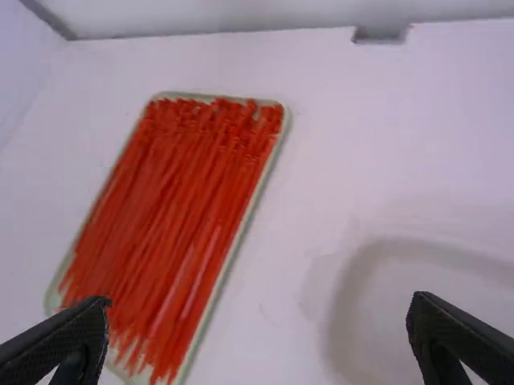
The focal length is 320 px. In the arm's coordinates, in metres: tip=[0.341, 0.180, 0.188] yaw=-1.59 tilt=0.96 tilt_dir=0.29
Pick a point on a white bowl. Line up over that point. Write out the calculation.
White bowl: pixel (418, 281)
Where the gripper would land: (362, 333)
Gap right in the image ≈ 0.053 m
Gap up in the image ≈ 0.041 m
Image right, in the arm's axes = (cos(yaw), sin(yaw)) = (cos(-1.59), sin(-1.59)) = (-0.019, -1.000)
Image up, in the arm's axes = (-sin(yaw), cos(yaw)) = (1.000, -0.019)
Move = gap right * image right + gap up * image up = 0.053 * (-0.019, -1.000) + 0.041 * (1.000, -0.019) = (0.040, -0.054) m
Goal = tip + move = (0.341, 0.180) + (0.040, -0.054) = (0.381, 0.126) m
Distance to move = sqrt(0.040^2 + (-0.054)^2) = 0.067 m
Already lined up (within 0.02 m)? 0.067 >= 0.02, so no
